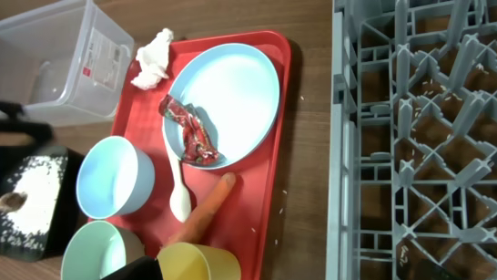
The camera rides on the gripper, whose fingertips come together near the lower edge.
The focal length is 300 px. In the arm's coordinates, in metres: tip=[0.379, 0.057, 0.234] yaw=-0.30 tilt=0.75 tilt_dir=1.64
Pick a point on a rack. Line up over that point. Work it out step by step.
Rack: pixel (461, 155)
Where the gripper would land: (347, 254)
Offset right in the image ≈ 0.110 m
Offset up in the image ≈ 0.095 m
Image right, in the arm's axes = (cos(yaw), sin(yaw)) = (cos(-0.30), sin(-0.30)) = (0.955, -0.296)
Image up, in the arm's axes = (-sin(yaw), cos(yaw)) = (0.296, 0.955)
Move = offset right * image right + offset up * image up = 0.110 * (0.955, -0.296) + 0.095 * (0.296, 0.955) = (0.133, 0.058) m
Goal = tip + move = (0.379, 0.057) + (0.133, 0.058) = (0.512, 0.115) m
Distance to move = sqrt(0.133^2 + 0.058^2) = 0.145 m
Lined up before the move (within 0.02 m)? 0.145 >= 0.02, so no
